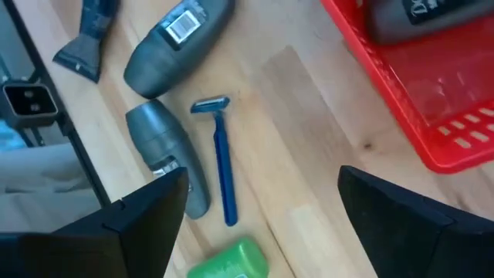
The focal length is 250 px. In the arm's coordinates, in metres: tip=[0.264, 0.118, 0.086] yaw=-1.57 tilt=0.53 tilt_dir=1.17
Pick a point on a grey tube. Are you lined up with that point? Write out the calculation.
Grey tube: at (168, 153)
Going straight down, the gripper lands at: (319, 144)
Error right in the image ≈ -0.115 m
Error up in the image ≈ -0.011 m
Image right, in the arm's axes = (cos(yaw), sin(yaw)) = (cos(-1.57), sin(-1.57)) = (0.001, -1.000)
Image up, in the arm's axes = (-sin(yaw), cos(yaw)) = (1.000, 0.001)
Move = error right × image right + error up × image up = -0.115 × (0.001, -1.000) + (-0.011) × (1.000, 0.001) = (-0.011, 0.115) m
Goal = tip + move = (0.264, 0.118) + (-0.011, 0.115) = (0.253, 0.233) m
Length of the move = √((-0.011)² + 0.115²) = 0.116 m
Lined up (within 0.02 m)? 0.116 ≥ 0.02, so no
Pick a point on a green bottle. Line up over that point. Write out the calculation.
Green bottle: at (232, 259)
Going straight down, the gripper lands at: (319, 144)
Error right in the image ≈ -0.065 m
Error up in the image ≈ -0.106 m
Image right, in the arm's axes = (cos(yaw), sin(yaw)) = (cos(-1.57), sin(-1.57)) = (0.001, -1.000)
Image up, in the arm's axes = (-sin(yaw), cos(yaw)) = (1.000, 0.001)
Move = error right × image right + error up × image up = -0.065 × (0.001, -1.000) + (-0.106) × (1.000, 0.001) = (-0.106, 0.065) m
Goal = tip + move = (0.264, 0.118) + (-0.106, 0.065) = (0.158, 0.183) m
Length of the move = √((-0.106)² + 0.065²) = 0.124 m
Already lined up (within 0.02 m)? 0.124 ≥ 0.02, so no
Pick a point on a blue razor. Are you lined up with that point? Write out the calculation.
Blue razor: at (221, 157)
Going straight down, the gripper lands at: (319, 144)
Error right in the image ≈ -0.081 m
Error up in the image ≈ -0.017 m
Image right, in the arm's axes = (cos(yaw), sin(yaw)) = (cos(-1.57), sin(-1.57)) = (0.001, -1.000)
Image up, in the arm's axes = (-sin(yaw), cos(yaw)) = (1.000, 0.001)
Move = error right × image right + error up × image up = -0.081 × (0.001, -1.000) + (-0.017) × (1.000, 0.001) = (-0.017, 0.081) m
Goal = tip + move = (0.264, 0.118) + (-0.017, 0.081) = (0.247, 0.199) m
Length of the move = √((-0.017)² + 0.081²) = 0.083 m
Lined up (within 0.02 m)? 0.083 ≥ 0.02, so no
